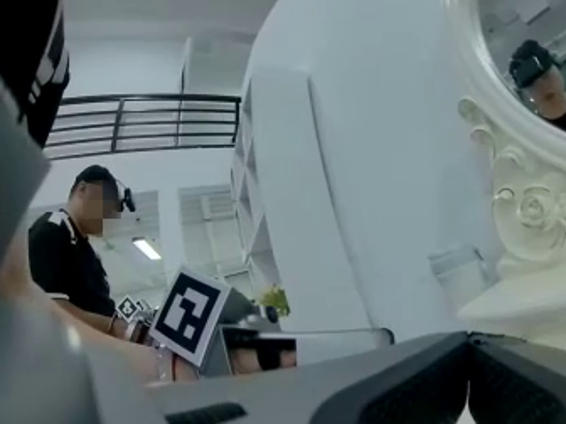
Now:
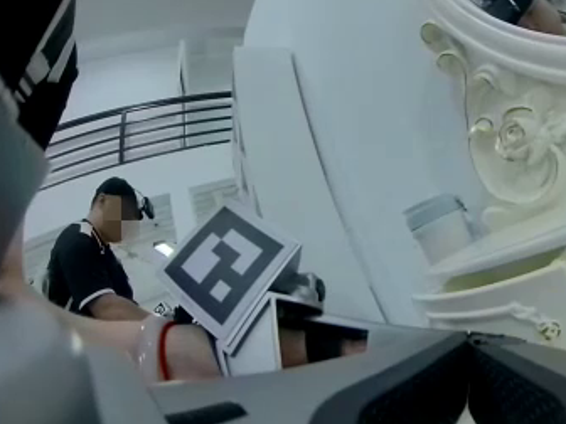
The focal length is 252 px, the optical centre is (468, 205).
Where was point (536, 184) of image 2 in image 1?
[546, 246]
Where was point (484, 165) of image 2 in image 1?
[503, 225]
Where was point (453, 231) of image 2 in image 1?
[472, 278]
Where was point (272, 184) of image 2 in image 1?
[281, 207]
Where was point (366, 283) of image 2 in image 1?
[364, 310]
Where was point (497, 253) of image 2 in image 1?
[526, 306]
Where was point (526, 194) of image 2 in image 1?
[536, 253]
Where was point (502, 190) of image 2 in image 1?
[517, 248]
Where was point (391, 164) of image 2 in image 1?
[407, 205]
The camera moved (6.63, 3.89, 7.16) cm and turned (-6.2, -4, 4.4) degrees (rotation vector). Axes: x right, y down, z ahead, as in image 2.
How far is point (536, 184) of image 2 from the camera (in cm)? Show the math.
Match in image 1: (546, 246)
Lens distortion: small
Corrected for the turn = (546, 246) rotated by (6.2, 4, -4.4) degrees = (567, 212)
Parallax in x = 567 - 536 = 31 px
Pixels from centre = 567 - 468 = 99 px
Depth = (focal length × move right - pixels from centre × move ahead) / parallax = (252 × 6.63 - 99 × 7.16) / 31 = (1670.76 - 708.84) / 31 = 961.92 / 31 = 31.0 cm
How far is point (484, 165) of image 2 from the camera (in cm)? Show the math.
Match in image 1: (503, 225)
Lens distortion: small
Corrected for the turn = (503, 225) rotated by (6.2, 4, -4.4) degrees = (521, 194)
Parallax in x = 521 - 484 = 37 px
Pixels from centre = 521 - 468 = 53 px
Depth = (focal length × move right - pixels from centre × move ahead) / parallax = (252 × 6.63 - 53 × 7.16) / 37 = (1670.76 - 379.48) / 37 = 1291.28 / 37 = 34.9 cm
